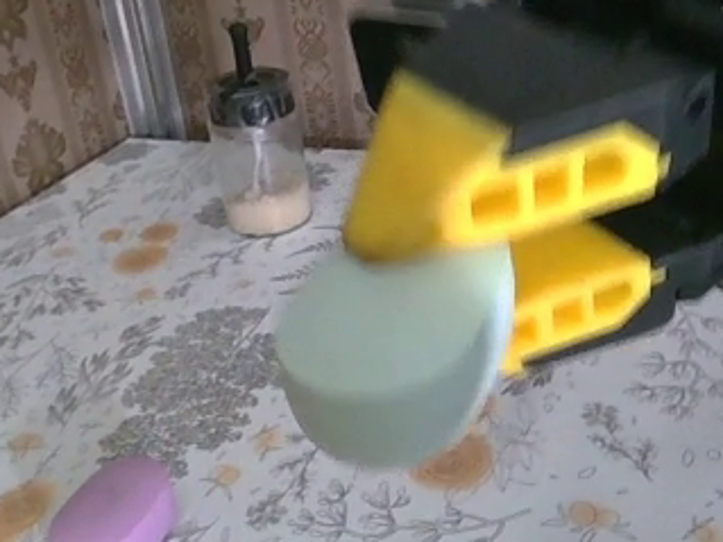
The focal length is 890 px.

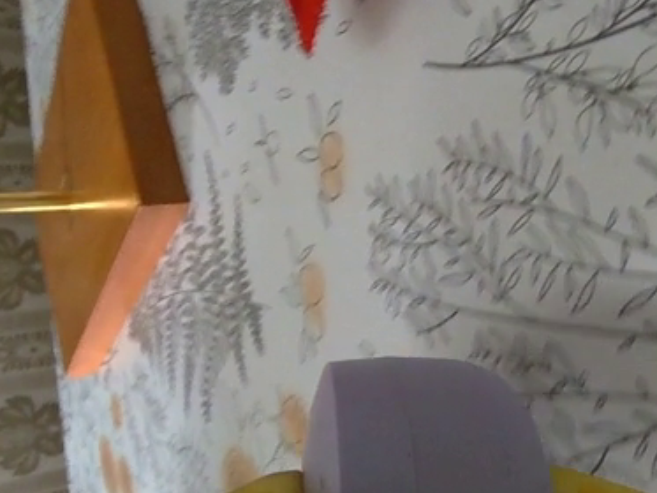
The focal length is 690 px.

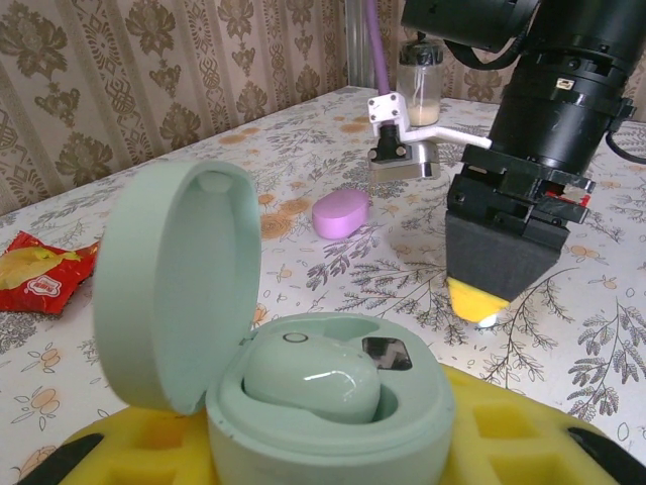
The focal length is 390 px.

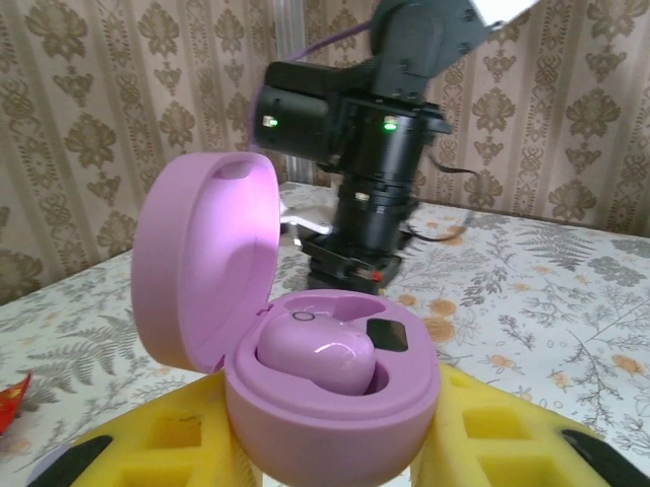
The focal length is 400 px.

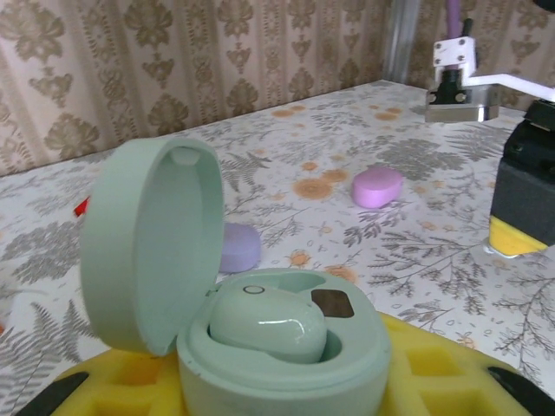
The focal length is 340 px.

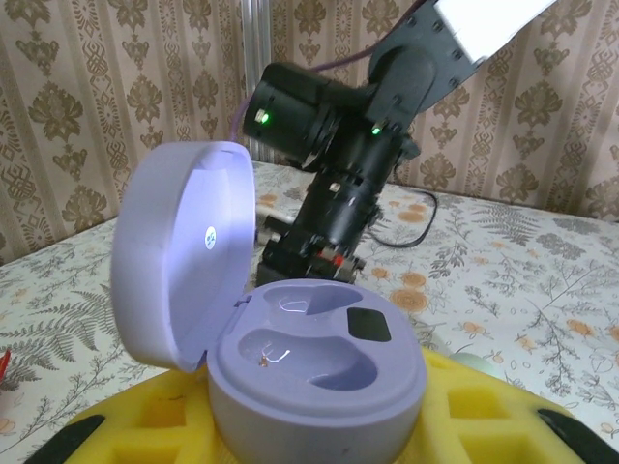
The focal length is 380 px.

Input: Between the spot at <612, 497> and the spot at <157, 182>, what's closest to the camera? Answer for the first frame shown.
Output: the spot at <612, 497>
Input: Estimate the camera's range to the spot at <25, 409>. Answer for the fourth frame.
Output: 31.7 centimetres
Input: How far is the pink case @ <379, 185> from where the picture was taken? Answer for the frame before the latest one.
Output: 34.4 centimetres
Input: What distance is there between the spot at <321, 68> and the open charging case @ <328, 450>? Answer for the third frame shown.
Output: 81.0 centimetres
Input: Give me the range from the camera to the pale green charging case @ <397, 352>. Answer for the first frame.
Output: 16.2 centimetres
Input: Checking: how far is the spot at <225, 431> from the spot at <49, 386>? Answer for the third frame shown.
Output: 25.4 centimetres
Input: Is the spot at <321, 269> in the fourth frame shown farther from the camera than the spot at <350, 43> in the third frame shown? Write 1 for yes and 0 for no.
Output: 0
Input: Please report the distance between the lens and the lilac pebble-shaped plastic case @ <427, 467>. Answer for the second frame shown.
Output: 7.6 centimetres
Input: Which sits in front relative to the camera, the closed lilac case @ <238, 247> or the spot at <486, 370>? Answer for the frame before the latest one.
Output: the spot at <486, 370>
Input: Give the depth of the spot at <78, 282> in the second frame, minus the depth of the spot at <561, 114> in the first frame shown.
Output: 18.8 centimetres
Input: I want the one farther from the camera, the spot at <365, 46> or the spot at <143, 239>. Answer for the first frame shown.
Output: the spot at <143, 239>
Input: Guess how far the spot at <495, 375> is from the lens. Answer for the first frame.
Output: 17.3 centimetres
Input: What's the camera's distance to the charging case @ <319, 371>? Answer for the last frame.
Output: 6.8 centimetres
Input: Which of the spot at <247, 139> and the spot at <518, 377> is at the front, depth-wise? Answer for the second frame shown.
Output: the spot at <518, 377>
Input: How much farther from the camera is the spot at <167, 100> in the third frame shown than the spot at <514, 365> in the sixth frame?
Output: 23.7 centimetres
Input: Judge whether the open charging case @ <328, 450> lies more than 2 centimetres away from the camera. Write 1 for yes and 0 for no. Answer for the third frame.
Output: 1
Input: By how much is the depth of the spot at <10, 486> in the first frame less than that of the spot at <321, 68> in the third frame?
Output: 33.0 centimetres
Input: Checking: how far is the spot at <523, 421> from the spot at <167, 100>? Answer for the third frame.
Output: 60.0 centimetres
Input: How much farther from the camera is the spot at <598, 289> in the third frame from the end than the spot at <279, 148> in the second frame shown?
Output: 25.2 centimetres
